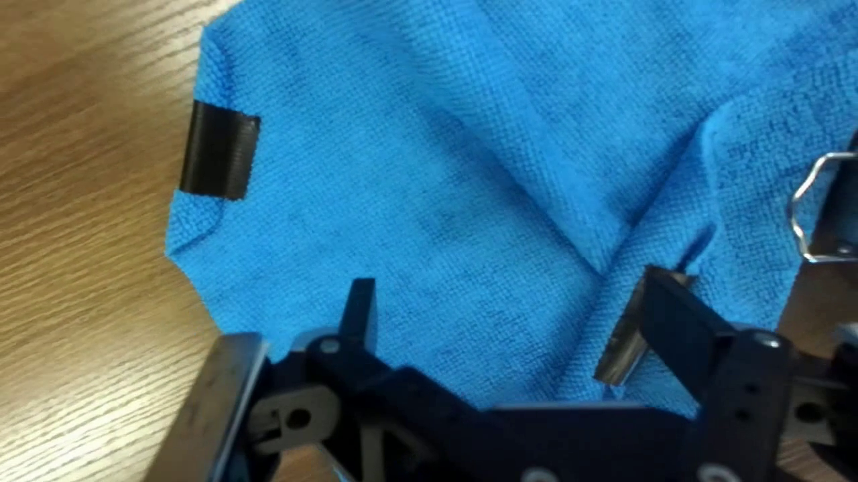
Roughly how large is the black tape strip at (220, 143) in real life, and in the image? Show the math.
Real span ≈ 3.2 cm
Endpoints: (210, 195), (228, 109)
Span in pixels = √((228 - 210)² + (195 - 109)²) = 88 px
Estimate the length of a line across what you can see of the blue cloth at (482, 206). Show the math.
Real span ≈ 22.3 cm
Endpoints: (171, 206), (785, 206)
Span in pixels = 785 - 171 = 614 px
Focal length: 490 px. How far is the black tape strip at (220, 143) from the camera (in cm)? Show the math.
Distance from the camera = focal length × real span / span in pixels = 490 × 3.2 / 88 = 17.8 cm
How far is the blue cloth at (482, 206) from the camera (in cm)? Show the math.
Distance from the camera = focal length × real span / span in pixels = 490 × 22.3 / 614 = 17.8 cm
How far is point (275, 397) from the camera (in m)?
0.11
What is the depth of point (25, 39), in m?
0.17
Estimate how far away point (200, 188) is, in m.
0.18
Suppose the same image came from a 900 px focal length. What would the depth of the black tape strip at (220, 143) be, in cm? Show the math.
Distance from the camera = focal length × real span / span in pixels = 900 × 3.2 / 88 = 32.7 cm
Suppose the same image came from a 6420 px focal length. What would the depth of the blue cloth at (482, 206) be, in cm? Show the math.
Distance from the camera = focal length × real span / span in pixels = 6420 × 22.3 / 614 = 233.2 cm
